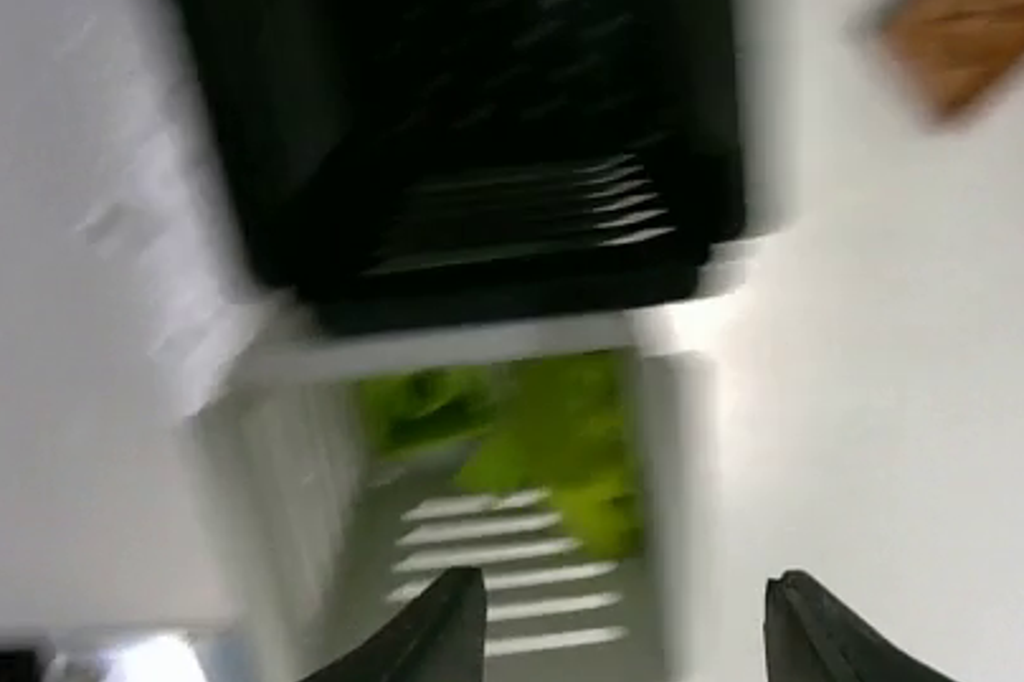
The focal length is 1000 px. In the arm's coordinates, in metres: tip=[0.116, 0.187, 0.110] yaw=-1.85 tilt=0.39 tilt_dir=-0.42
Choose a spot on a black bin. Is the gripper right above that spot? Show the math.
Black bin: pixel (462, 46)
Where the gripper would land: (602, 359)
Gap right in the image ≈ -0.031 m
Gap up in the image ≈ 0.063 m
Image right, in the arm's axes = (cos(yaw), sin(yaw)) = (cos(-1.85), sin(-1.85)) = (-0.276, -0.961)
Image up, in the arm's axes = (-sin(yaw), cos(yaw)) = (0.961, -0.276)
Move = gap right · image right + gap up · image up = -0.031 · (-0.276, -0.961) + 0.063 · (0.961, -0.276) = (0.069, 0.012) m
New position = tip + move = (0.116, 0.187) + (0.069, 0.012) = (0.185, 0.199) m
Length of the move = √(0.069² + 0.012²) = 0.070 m
Lined up (within 0.02 m)? 0.070 ≥ 0.02, so no
